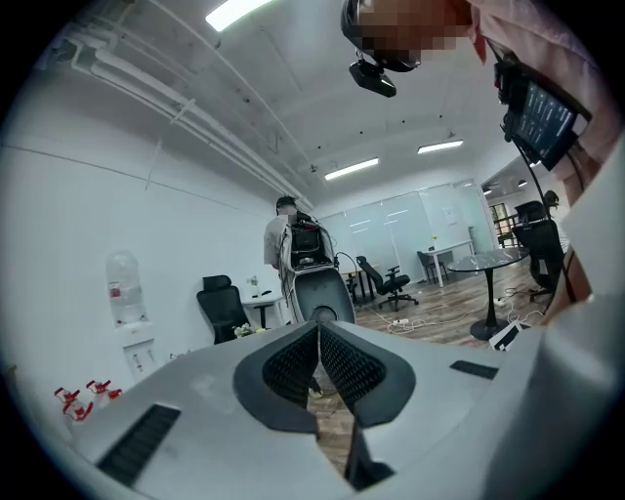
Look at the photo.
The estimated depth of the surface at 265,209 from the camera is 117.1 in.
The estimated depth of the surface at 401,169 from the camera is 145.1 in.
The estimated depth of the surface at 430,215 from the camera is 134.8 in.
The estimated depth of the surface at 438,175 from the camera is 130.6 in.
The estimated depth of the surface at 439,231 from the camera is 130.6 in.
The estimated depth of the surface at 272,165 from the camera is 124.8 in.
